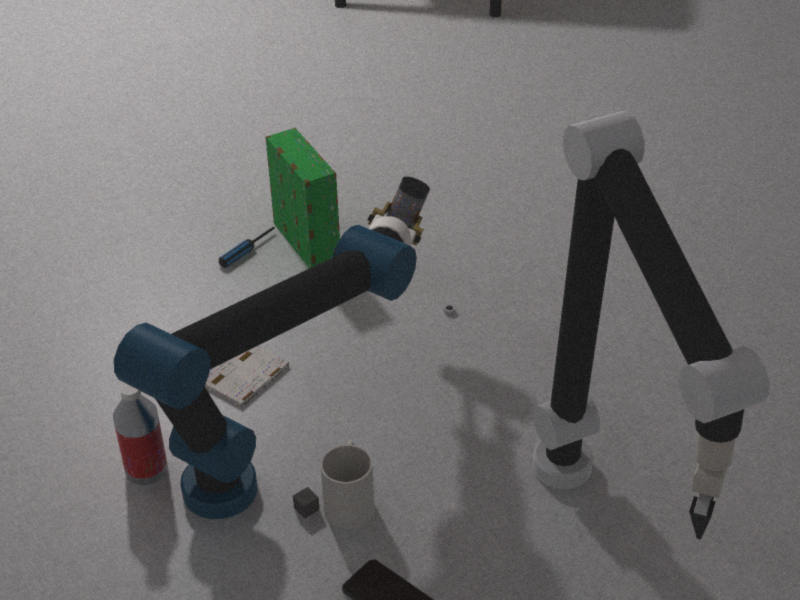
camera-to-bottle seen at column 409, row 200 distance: 2.24 m
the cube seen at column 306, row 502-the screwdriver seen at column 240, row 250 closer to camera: The cube
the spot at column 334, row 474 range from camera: 2.06 m
